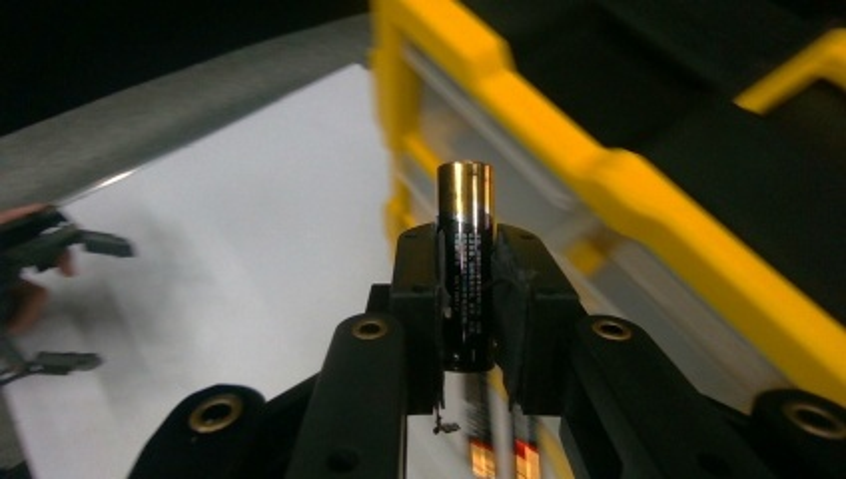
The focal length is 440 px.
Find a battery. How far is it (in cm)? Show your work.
Position in the image: (465, 176)
Edges: (465, 162), (465, 372)
Size in pixels = 372 - 162 = 210 px
Real size: about 4.6 cm
Depth = focal length * real size / size in pixels = 440 * 4.6 / 210 = 9.6 cm
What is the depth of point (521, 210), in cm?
21.1
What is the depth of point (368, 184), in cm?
51.3
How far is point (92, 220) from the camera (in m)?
0.48
